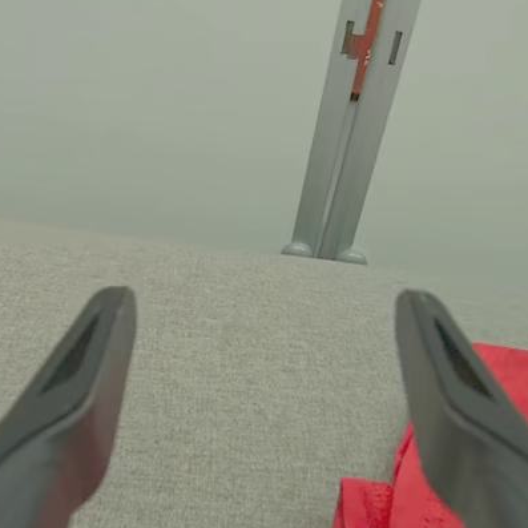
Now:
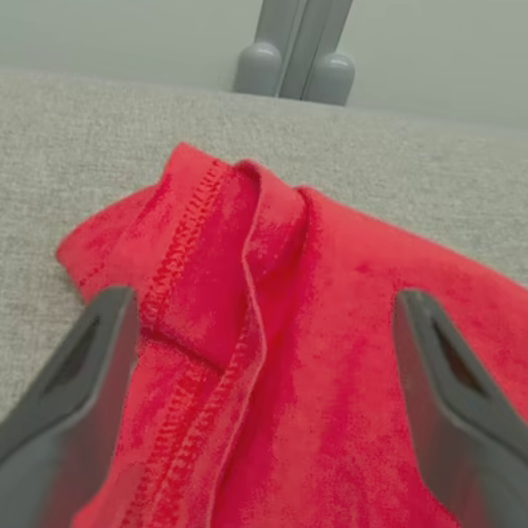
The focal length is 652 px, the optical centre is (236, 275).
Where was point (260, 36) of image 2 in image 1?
[295, 238]
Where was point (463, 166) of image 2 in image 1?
[414, 286]
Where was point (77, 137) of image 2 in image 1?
[192, 262]
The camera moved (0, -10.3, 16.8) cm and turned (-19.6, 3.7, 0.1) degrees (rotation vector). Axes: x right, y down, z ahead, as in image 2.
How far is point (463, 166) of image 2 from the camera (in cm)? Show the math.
Same point in image 1: (414, 286)
Lens distortion: small
With the camera's turn undone = (414, 286) rotated by (19.6, -3.7, -0.1) degrees = (377, 56)
Parallax in y = 56 - 166 = -110 px
Pixels from centre = 56 - 275 = -219 px
Depth = (focal length × move down - pixels from centre × move ahead) / parallax = (652 × (-10.3) - (-219) × 16.8) / (-110) = (-6715.6 - (-3679.2)) / (-110) = -3036.4 / (-110) = 27.6 cm
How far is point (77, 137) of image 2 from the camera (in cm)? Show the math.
Same point in image 1: (192, 262)
Lens distortion: small
With the camera's turn undone = (192, 262) rotated by (19.6, -3.7, -0.1) degrees = (144, 27)
Parallax in y = 27 - 137 = -110 px
Pixels from centre = 27 - 275 = -248 px
Depth = (focal length × move down - pixels from centre × move ahead) / parallax = (652 × (-10.3) - (-248) × 16.8) / (-110) = (-6715.6 - (-4166.4)) / (-110) = -2549.2 / (-110) = 23.2 cm
